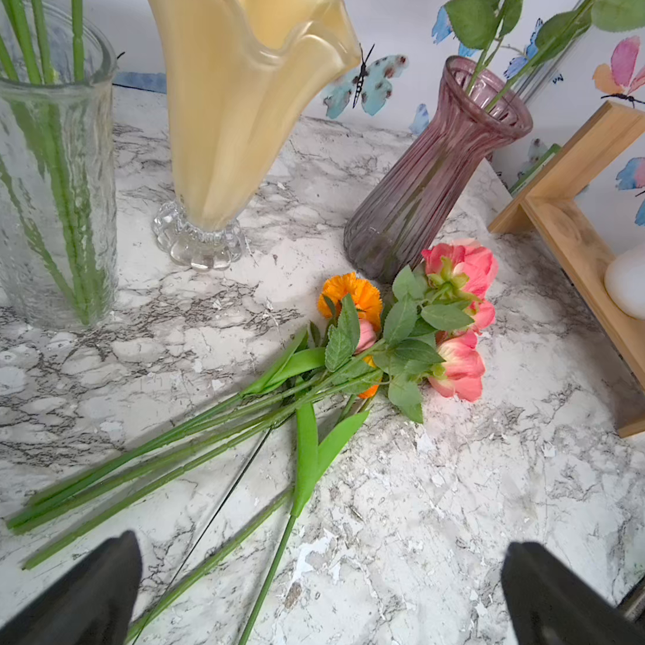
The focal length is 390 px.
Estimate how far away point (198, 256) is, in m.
0.394
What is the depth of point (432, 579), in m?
0.348
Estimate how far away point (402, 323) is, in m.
0.395
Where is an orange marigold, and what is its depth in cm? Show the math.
Pixel: (343, 286)
Edge pixels: (321, 290), (382, 306)
Span in the image = sqrt((382 - 321)**2 + (306 - 290)**2) = 63 px
Actual span ~ 6.7 cm
Depth = focal length * actual span / span in the image = 390 * 6.7 / 63 = 41.5 cm
